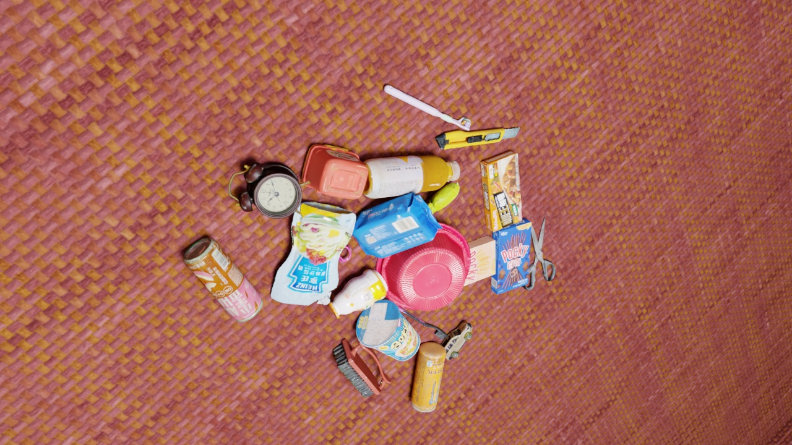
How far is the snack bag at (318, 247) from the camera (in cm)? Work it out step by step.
Opposite edges: (327, 204), (298, 305)
True size across the line of sight ≈ 18.2 cm
Size in pixels = √((327 − 298)² + (305 − 204)²) = 105 px
Focal length ≈ 570 px
Depth = focal length × true size / size in pixels = 570 × 18.2 / 105 = 98.8 cm
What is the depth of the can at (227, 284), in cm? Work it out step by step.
Opposite edges: (193, 242), (255, 316)
True size across the line of sight ≈ 15.5 cm
Size in pixels = √((255 − 193)² + (316 − 242)²) = 97 px
Depth = focal length × true size / size in pixels = 570 × 15.5 / 97 = 91.1 cm
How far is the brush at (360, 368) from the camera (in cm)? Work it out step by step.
Opposite edges: (337, 345), (380, 393)
True size across the line of sight ≈ 12.8 cm
Size in pixels = √((380 − 337)² + (393 − 345)²) = 64 px
Depth = focal length × true size / size in pixels = 570 × 12.8 / 64 = 114.0 cm
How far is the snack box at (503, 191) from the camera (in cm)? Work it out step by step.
Opposite edges: (498, 154), (504, 227)
True size across the line of sight ≈ 14.6 cm
Size in pixels = √((504 − 498)² + (227 − 154)²) = 73 px
Depth = focal length × true size / size in pixels = 570 × 14.6 / 73 = 114.0 cm
